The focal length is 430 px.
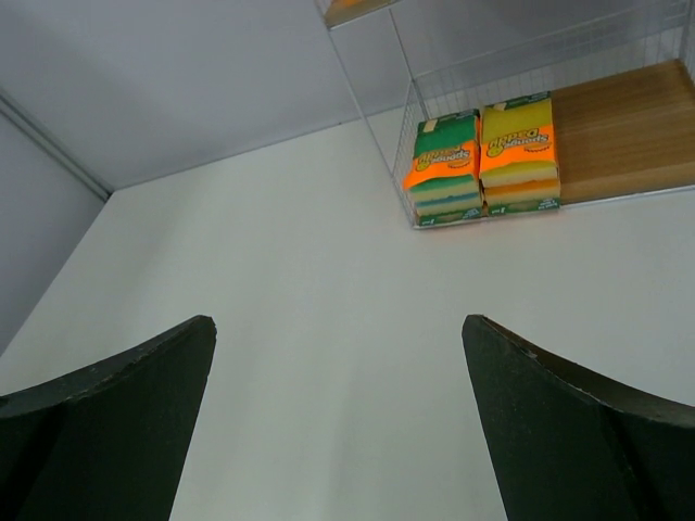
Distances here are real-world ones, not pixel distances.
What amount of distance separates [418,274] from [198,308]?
1.008 feet

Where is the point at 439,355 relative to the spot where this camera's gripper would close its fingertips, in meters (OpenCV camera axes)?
(0.087, 0.062, 0.236)

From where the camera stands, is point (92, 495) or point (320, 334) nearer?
point (92, 495)

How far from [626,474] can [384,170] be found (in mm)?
540

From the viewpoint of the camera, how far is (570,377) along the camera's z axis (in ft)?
0.293

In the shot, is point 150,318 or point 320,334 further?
point 150,318

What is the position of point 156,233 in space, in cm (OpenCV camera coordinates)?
(-33.8, -5.4, 75.1)

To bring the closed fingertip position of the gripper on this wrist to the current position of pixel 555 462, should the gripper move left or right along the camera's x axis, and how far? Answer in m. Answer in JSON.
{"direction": "right", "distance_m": 0.046}

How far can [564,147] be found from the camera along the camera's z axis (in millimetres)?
454

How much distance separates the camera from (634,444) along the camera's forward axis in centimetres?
6.3

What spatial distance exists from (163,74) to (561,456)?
2.706 ft

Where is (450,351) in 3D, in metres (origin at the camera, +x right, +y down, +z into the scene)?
(0.092, 0.078, 0.383)

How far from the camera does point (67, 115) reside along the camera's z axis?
2.753 ft

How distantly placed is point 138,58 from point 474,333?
78.7 centimetres

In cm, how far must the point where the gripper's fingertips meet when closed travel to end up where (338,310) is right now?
31.9

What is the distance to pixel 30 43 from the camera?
0.722 meters

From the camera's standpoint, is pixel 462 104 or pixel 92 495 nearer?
pixel 92 495

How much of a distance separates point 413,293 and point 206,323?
0.319 metres

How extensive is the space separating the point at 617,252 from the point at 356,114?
48.9 centimetres

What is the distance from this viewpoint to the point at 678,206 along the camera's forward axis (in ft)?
1.219

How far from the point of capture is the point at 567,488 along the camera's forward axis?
3.19 inches

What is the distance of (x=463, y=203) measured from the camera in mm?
443

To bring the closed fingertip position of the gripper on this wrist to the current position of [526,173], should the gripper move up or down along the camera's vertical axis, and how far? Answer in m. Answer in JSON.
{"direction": "up", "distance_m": 0.107}

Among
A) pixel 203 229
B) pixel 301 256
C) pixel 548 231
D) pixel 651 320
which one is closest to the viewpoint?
pixel 651 320

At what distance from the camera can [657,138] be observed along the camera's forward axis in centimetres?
40.9

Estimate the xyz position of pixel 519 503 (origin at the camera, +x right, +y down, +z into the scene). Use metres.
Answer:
(0.042, 0.058, 0.103)

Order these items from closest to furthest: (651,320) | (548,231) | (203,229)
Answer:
(651,320)
(548,231)
(203,229)
